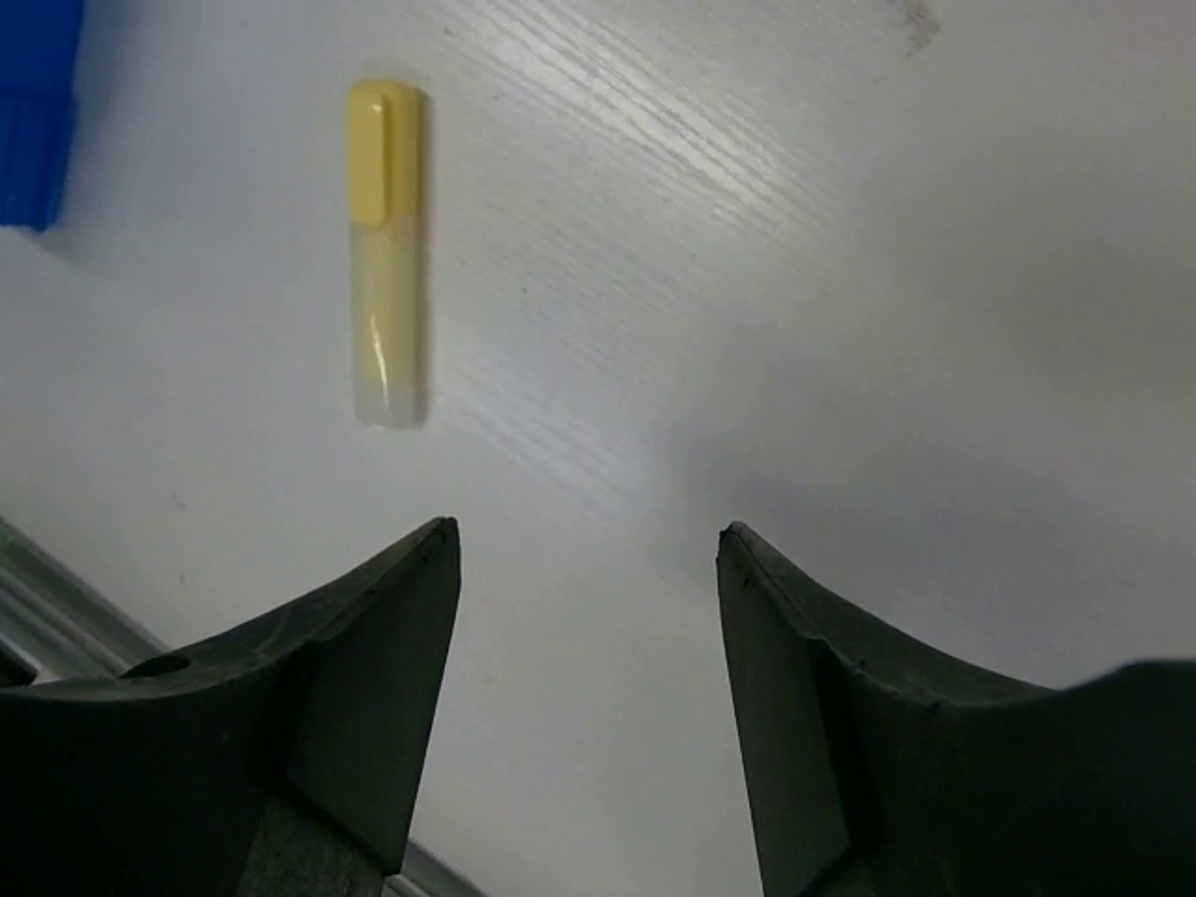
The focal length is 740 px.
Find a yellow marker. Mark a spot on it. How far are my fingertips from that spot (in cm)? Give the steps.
Where the fingertips would meet: pixel (585, 537), depth: about 14.9 cm
Yellow marker: pixel (387, 251), depth: about 24.8 cm
Ahead = object depth - fingertip depth = 24.8 - 14.9 = 9.9 cm
Right of the fingertips: about -7.1 cm
Down from the fingertips: about -8.4 cm
Total distance = sqrt(ahead^2 + right^2 + down^2) = sqrt(9.9^2 + (-7.1)^2 + (-8.4)^2) = 14.8 cm
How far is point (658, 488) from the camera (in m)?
0.256
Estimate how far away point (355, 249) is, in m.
0.252
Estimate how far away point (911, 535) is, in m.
0.234
